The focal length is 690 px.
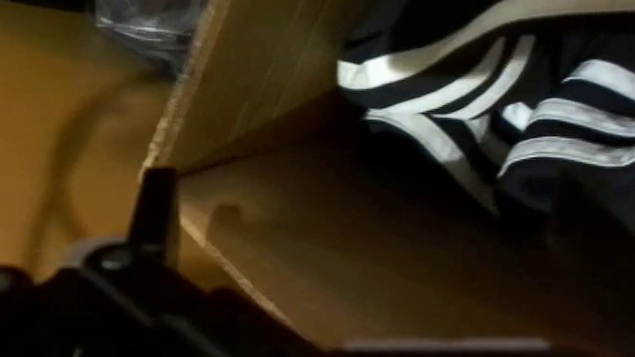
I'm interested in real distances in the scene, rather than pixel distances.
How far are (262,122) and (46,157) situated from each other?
10.8cm

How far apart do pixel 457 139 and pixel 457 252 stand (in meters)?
0.06

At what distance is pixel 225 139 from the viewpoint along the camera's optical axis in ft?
0.95

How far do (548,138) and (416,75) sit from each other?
61mm

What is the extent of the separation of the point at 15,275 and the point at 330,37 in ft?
0.72

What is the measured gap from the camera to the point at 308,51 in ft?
0.97

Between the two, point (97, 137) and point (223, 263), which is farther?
point (97, 137)

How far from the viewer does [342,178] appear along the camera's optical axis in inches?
14.27

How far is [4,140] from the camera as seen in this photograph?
1.052 ft

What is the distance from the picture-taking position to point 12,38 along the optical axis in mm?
383

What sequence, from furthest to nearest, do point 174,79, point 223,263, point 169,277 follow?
point 174,79 → point 223,263 → point 169,277

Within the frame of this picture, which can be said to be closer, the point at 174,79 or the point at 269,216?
the point at 269,216

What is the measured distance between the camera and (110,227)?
0.997ft

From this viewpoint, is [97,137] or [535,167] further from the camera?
[97,137]

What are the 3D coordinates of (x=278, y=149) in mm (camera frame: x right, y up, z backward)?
(-20, 15, -354)

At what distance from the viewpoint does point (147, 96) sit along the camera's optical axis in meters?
0.39

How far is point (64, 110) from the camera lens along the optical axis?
0.35 metres

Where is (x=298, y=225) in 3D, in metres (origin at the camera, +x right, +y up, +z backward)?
(-0.009, -0.021, -0.319)

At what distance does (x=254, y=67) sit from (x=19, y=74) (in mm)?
170

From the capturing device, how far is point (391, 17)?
299 millimetres

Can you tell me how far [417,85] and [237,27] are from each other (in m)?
0.11

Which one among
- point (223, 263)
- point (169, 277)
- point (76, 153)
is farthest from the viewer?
point (76, 153)

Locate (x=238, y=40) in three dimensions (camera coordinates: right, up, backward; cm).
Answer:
(-2.8, 4.9, -24.0)
